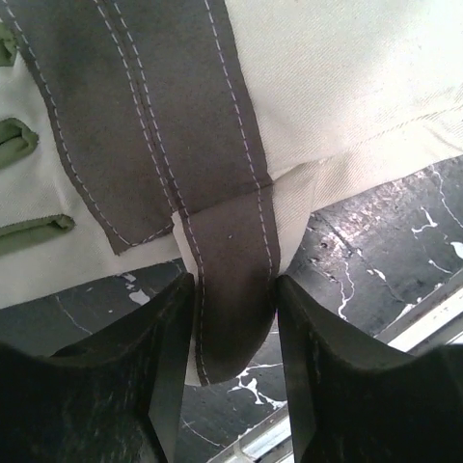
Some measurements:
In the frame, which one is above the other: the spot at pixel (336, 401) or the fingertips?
the fingertips
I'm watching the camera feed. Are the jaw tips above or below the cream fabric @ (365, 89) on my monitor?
below
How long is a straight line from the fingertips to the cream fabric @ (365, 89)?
~84 millimetres
